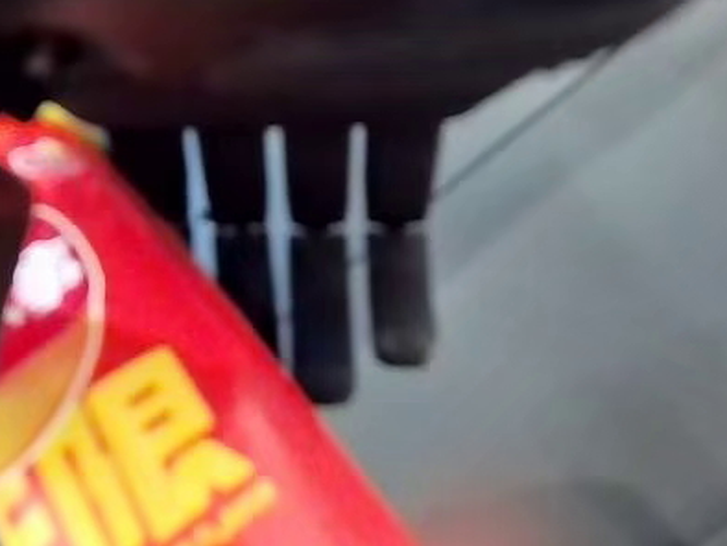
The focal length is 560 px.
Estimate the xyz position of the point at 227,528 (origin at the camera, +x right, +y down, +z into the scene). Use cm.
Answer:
(-1.9, 3.5, 7.8)

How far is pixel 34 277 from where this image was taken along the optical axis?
0.082 metres

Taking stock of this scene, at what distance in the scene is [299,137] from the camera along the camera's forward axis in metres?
0.092

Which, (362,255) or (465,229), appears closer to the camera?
(362,255)

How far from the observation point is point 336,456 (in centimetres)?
9.2

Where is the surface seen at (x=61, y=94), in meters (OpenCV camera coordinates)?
(-0.036, -0.021, 0.061)

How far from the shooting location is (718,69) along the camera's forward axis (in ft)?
0.957

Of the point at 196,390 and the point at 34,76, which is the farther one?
the point at 196,390

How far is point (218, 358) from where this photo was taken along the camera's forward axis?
8.5 centimetres

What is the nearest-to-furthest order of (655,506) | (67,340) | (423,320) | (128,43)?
(128,43) → (67,340) → (423,320) → (655,506)

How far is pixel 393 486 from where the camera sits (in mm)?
294

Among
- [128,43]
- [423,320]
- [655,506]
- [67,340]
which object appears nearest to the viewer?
[128,43]

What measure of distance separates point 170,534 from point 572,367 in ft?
0.816

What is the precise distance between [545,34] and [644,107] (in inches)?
10.55

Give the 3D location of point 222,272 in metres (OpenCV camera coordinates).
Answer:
(-0.028, 0.000, 0.108)

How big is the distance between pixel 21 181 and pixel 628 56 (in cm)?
31.4

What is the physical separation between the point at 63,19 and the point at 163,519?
6.5 cm

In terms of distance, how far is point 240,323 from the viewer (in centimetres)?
9.1

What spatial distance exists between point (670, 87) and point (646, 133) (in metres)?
0.027

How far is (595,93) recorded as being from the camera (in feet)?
0.980

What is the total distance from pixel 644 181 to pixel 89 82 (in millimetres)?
289

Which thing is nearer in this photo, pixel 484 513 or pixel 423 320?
pixel 423 320

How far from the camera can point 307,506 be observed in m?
0.082
